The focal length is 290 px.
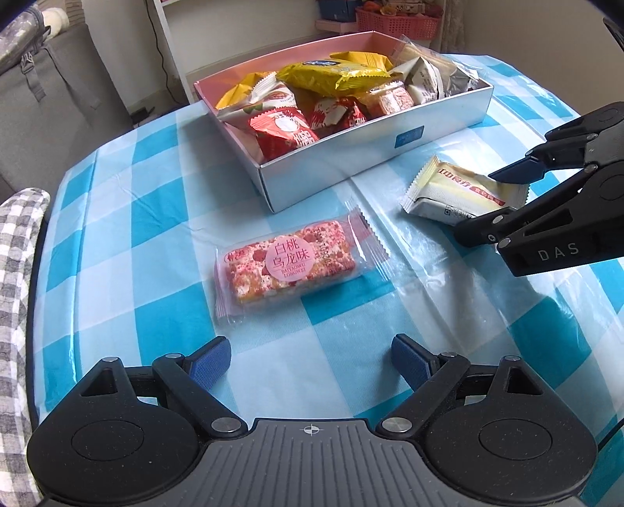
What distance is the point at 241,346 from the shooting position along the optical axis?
0.163 metres

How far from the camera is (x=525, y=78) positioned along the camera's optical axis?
1.064 feet

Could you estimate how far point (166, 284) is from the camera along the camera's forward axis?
18.6cm

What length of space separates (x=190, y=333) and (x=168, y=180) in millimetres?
151

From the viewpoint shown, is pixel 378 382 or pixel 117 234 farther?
pixel 117 234

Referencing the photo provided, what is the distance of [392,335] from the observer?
0.161 m

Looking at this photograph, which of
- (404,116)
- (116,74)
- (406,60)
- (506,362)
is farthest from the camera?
(116,74)

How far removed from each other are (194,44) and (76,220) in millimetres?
1058

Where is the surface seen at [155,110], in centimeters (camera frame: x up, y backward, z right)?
(63.2, -90.7, -62.5)

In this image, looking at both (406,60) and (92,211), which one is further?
(406,60)

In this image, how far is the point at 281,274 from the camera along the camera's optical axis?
16.0 centimetres

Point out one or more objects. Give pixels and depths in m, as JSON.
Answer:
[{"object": "counter", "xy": [155, 203], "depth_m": 0.225}, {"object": "pink peach bar", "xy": [288, 268], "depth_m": 0.161}, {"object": "white box", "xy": [351, 155], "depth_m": 0.200}]

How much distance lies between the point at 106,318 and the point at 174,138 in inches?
8.06

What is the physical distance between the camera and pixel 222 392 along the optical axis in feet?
0.493

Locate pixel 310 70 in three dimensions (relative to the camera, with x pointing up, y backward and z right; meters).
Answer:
(0.162, -0.197, -0.002)

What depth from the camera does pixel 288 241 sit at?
0.551ft

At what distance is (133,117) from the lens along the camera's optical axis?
86.9cm

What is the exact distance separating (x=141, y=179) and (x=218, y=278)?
15.6cm
